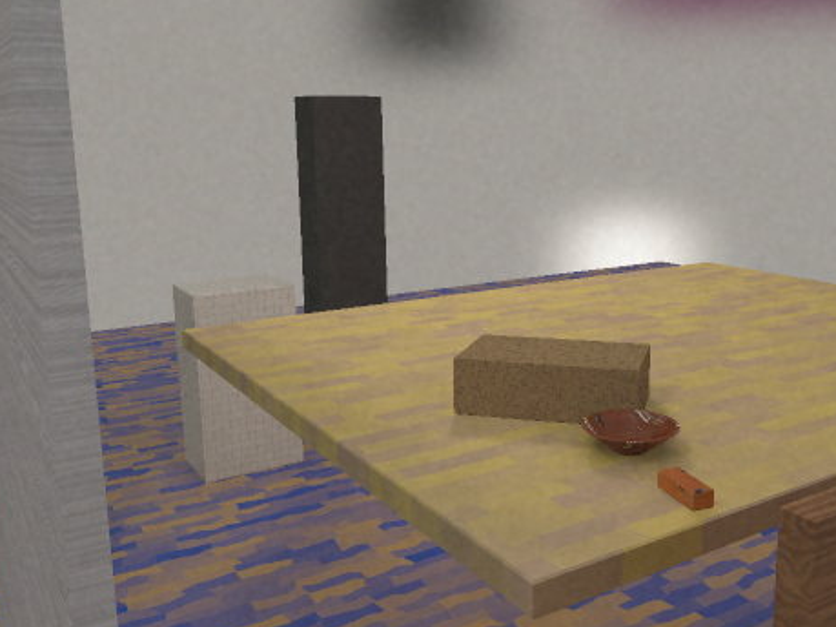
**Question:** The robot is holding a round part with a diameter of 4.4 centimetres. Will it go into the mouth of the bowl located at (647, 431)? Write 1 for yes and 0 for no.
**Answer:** 1

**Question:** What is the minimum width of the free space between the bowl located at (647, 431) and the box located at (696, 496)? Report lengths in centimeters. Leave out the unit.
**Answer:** 4.2

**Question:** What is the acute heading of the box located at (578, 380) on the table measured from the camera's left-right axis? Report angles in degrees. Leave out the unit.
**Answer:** 21

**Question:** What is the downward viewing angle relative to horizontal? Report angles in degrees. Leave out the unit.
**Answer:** 12

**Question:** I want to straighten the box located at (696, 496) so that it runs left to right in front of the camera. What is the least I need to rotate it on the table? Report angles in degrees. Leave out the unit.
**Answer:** 74

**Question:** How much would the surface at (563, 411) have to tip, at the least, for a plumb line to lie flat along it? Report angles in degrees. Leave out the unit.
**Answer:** 0

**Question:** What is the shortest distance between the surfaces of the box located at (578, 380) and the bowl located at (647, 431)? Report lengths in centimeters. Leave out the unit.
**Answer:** 1.2

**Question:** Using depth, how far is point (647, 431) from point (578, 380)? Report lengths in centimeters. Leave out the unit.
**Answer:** 9.2

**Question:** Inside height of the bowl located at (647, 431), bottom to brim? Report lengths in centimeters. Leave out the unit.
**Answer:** 2.1

